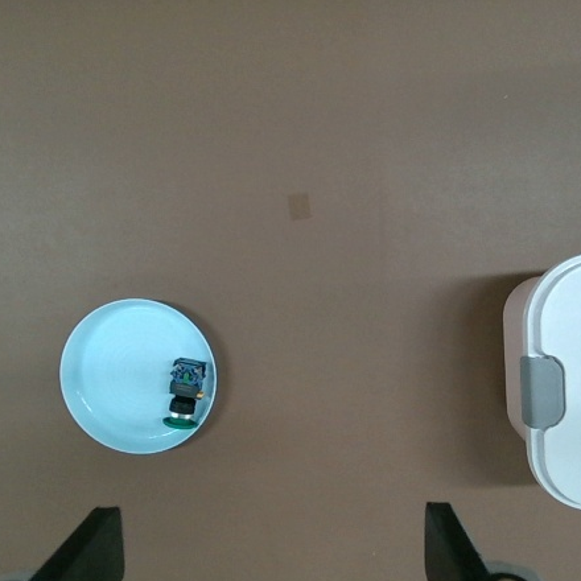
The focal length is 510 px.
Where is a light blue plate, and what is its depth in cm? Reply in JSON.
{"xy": [122, 350], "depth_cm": 61.1}
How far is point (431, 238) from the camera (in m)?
0.593
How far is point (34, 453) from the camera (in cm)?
62.7
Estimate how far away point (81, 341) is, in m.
0.603
